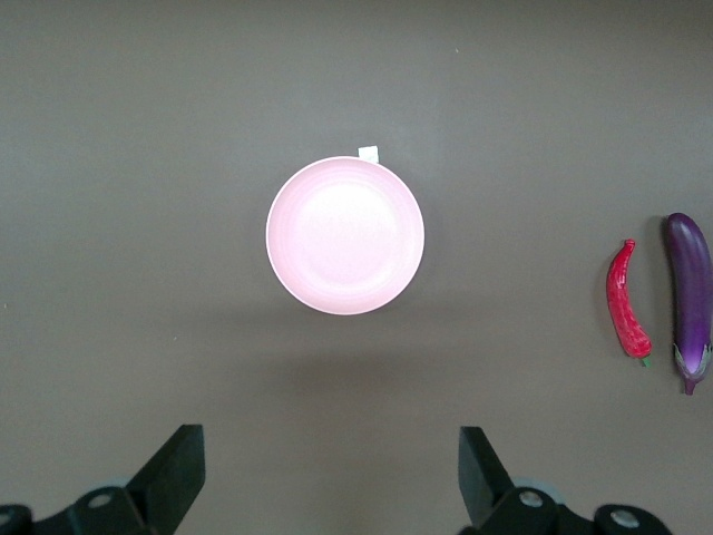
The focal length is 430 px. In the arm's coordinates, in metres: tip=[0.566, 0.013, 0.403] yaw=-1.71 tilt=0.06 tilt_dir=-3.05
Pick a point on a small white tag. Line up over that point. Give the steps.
Small white tag: pixel (368, 154)
Going straight down, the gripper lands at: (347, 273)
Offset right in the image ≈ 0.030 m
Offset up in the image ≈ 0.153 m
Image right, in the arm's axes = (cos(yaw), sin(yaw)) = (cos(-1.71), sin(-1.71)) = (-0.139, -0.990)
Image up, in the arm's axes = (-sin(yaw), cos(yaw)) = (0.990, -0.139)
Move = offset right · image right + offset up · image up = 0.030 · (-0.139, -0.990) + 0.153 · (0.990, -0.139) = (0.147, -0.051) m
Target = tip + move = (0.566, 0.013) + (0.147, -0.051) = (0.713, -0.038) m
Length of the move = √(0.147² + (-0.051)²) = 0.156 m
Lined up to begin with (within 0.02 m)? 0.156 ≥ 0.02, so no
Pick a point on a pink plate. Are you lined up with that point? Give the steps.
Pink plate: pixel (344, 235)
Going straight down, the gripper lands at: (347, 273)
Offset right in the image ≈ -0.003 m
Offset up in the image ≈ 0.049 m
Image right, in the arm's axes = (cos(yaw), sin(yaw)) = (cos(-1.71), sin(-1.71)) = (-0.139, -0.990)
Image up, in the arm's axes = (-sin(yaw), cos(yaw)) = (0.990, -0.139)
Move = offset right · image right + offset up · image up = -0.003 · (-0.139, -0.990) + 0.049 · (0.990, -0.139) = (0.049, -0.004) m
Target = tip + move = (0.566, 0.013) + (0.049, -0.004) = (0.615, 0.009) m
Length of the move = √(0.049² + (-0.004)²) = 0.049 m
Lined up (within 0.02 m)? 0.049 ≥ 0.02, so no
